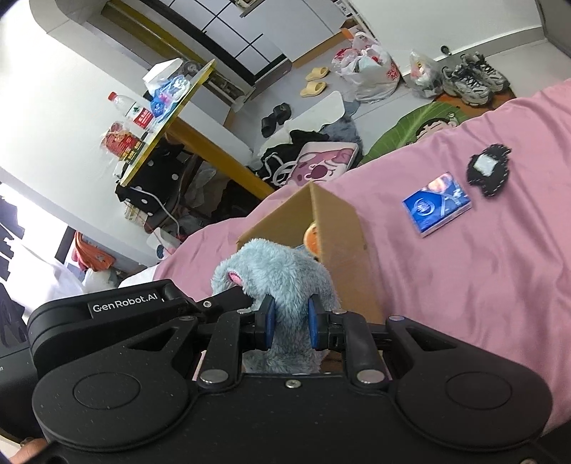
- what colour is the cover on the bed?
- the cover on the bed is pink.
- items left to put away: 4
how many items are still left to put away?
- 4 items
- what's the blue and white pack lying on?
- it's lying on the bedspread.
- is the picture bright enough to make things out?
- yes, it's bright and clear
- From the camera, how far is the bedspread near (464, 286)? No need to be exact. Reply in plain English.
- About 23 centimetres from the camera.
